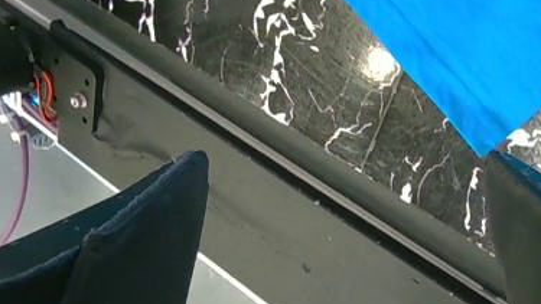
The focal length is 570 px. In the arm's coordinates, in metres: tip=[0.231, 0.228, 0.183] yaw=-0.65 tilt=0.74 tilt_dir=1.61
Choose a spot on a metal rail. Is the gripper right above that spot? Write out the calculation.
Metal rail: pixel (318, 170)
Where the gripper would land: (515, 33)
Error right in the image ~ -0.129 m
Error up in the image ~ -0.113 m
Image right, in the arm's axes = (cos(yaw), sin(yaw)) = (cos(-0.65), sin(-0.65)) = (0.796, -0.605)
Image up, in the arm's axes = (-sin(yaw), cos(yaw)) = (0.605, 0.796)
Move = error right * image right + error up * image up = -0.129 * (0.796, -0.605) + (-0.113) * (0.605, 0.796) = (-0.171, -0.012) m
Target = tip + move = (0.231, 0.228) + (-0.171, -0.012) = (0.060, 0.216) m
Distance to move = sqrt((-0.171)**2 + (-0.012)**2) = 0.171 m
Lined up (within 0.02 m)? 0.171 >= 0.02, so no
